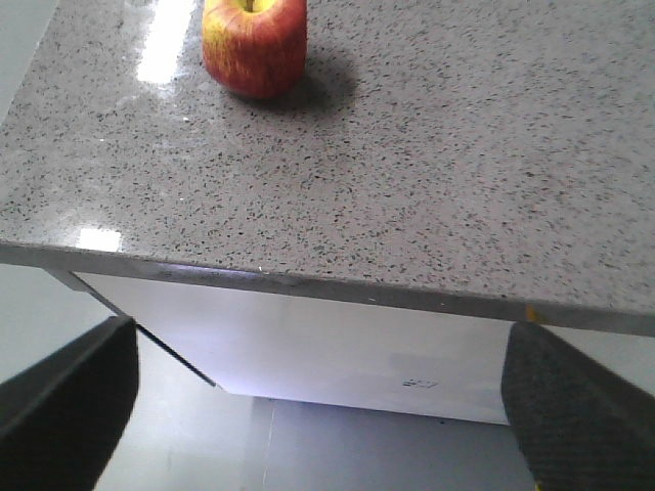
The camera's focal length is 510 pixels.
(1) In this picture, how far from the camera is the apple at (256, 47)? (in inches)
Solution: 11.8 in
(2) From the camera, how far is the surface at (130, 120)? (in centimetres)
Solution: 33.6 cm
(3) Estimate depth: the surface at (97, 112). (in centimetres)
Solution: 33.9 cm
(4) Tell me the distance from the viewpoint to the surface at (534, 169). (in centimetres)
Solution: 32.5 cm
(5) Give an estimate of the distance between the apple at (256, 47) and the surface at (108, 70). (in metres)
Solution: 0.124 m
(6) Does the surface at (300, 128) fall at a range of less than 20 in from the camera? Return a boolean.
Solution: true
